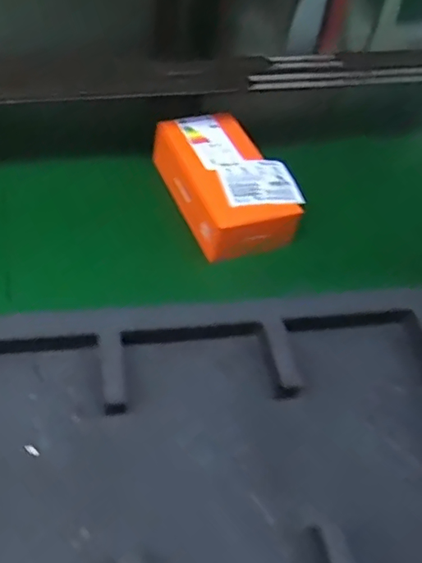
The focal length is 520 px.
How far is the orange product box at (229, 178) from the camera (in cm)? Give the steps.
Opposite edges: (192, 116), (266, 251)
Physical size ≈ 18.3 cm
Size in pixels = √((266 − 192)² + (251 − 116)²) = 154 px
Distance from the camera = focal length × physical size / size in pixels = 520 × 18.3 / 154 = 61.8 cm
